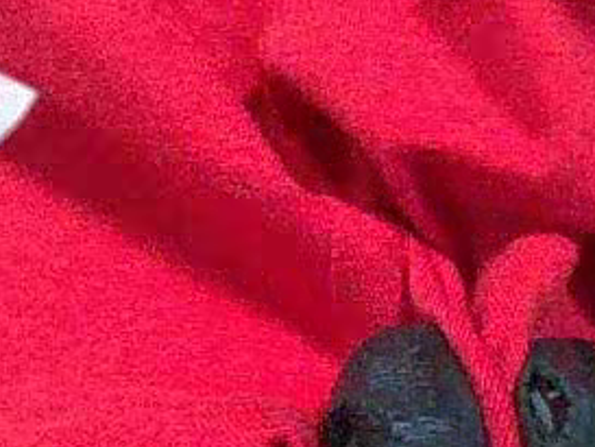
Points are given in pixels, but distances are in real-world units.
(1) Judging from the image, how far is point [328, 212] from point [125, 192]? Round it. Spell it out.
Solution: three centimetres
(2) Looking at this photo, what's the depth of point [328, 212]? Round it. Spell it out.
Solution: ten centimetres
(3) Let me know whether point [153, 384] is farther from the camera than 20 centimetres. Reply YES or NO.
Solution: NO
